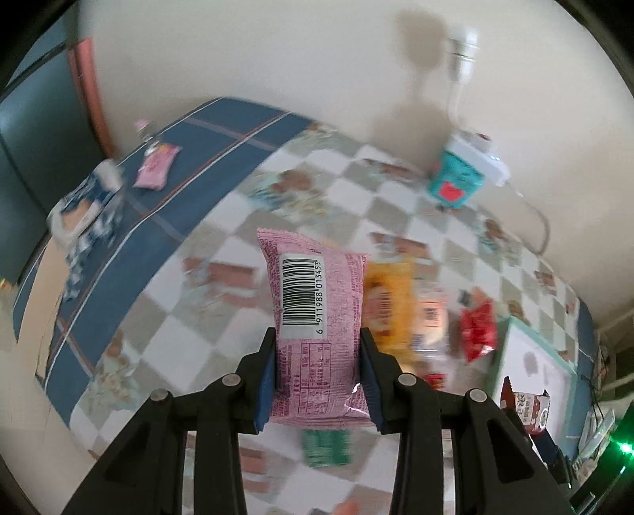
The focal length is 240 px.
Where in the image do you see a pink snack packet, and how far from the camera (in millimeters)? column 315, row 333, 101 millimetres
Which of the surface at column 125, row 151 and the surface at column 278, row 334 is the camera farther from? the surface at column 125, row 151
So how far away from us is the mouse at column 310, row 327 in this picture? I can't see the mouse here.
